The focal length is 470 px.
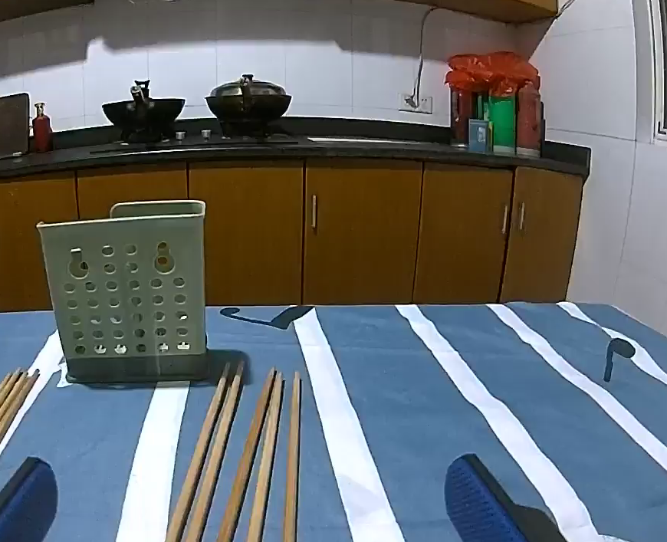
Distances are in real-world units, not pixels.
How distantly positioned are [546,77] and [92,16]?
208.1cm

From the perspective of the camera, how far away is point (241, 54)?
74.96 inches

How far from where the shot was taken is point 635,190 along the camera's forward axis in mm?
1493

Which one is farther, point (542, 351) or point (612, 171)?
point (612, 171)

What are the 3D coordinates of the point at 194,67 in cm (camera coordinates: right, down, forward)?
(-57.0, -91.3, 187.4)

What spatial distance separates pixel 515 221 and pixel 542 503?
1.643m

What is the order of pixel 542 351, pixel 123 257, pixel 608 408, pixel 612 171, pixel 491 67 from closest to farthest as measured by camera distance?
pixel 123 257
pixel 608 408
pixel 542 351
pixel 612 171
pixel 491 67

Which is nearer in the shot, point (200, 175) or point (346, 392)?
point (346, 392)

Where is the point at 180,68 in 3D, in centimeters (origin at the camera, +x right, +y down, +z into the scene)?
(-62.9, -91.0, 186.3)

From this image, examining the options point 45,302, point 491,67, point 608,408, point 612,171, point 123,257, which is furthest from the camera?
point 491,67

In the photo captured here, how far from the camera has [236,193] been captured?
1.522 meters

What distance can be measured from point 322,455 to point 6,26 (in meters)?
2.349

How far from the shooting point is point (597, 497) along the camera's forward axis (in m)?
0.266

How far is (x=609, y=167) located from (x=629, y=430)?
5.369 feet

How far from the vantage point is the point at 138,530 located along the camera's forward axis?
0.717ft

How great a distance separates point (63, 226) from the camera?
12.41 inches

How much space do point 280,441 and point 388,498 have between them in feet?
0.295

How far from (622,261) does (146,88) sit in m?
1.859

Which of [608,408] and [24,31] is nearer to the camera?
[608,408]

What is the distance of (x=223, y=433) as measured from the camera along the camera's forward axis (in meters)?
0.307

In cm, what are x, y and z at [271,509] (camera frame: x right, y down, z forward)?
(-3.3, 13.9, 25.0)

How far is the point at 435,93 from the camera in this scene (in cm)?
213.4

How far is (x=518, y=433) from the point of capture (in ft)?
1.110
